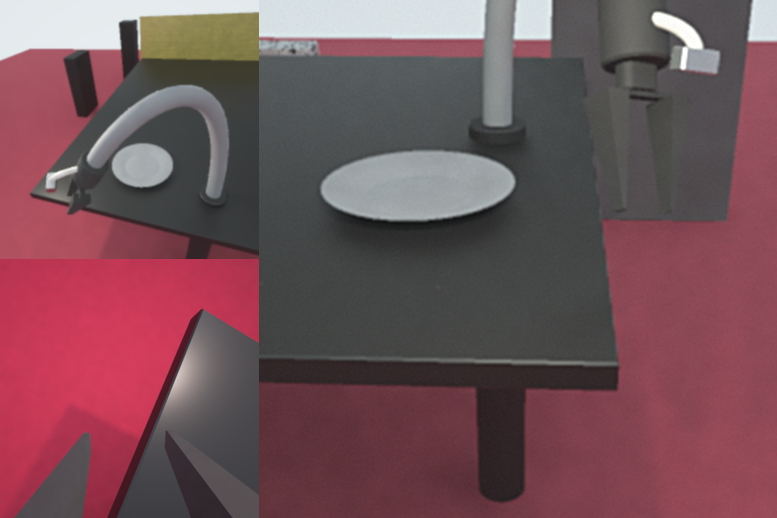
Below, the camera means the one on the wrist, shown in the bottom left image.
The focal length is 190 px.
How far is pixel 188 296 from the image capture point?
1197 mm

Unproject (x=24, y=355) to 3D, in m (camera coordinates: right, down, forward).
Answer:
(-0.494, -0.154, 0.842)

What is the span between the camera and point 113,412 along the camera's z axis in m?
0.909

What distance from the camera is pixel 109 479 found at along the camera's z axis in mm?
840

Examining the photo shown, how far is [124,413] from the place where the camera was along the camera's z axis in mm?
923

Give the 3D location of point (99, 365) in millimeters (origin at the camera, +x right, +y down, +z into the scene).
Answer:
(-155, -115, 938)

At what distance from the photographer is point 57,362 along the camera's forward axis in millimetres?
880

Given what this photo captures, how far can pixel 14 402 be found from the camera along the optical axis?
788 millimetres

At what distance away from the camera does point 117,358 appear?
3.196 ft

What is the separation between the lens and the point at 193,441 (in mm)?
219

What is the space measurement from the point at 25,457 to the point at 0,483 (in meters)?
0.127

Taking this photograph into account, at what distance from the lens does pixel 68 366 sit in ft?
2.925

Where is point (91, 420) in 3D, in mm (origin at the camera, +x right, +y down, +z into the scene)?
(-182, 150, 871)
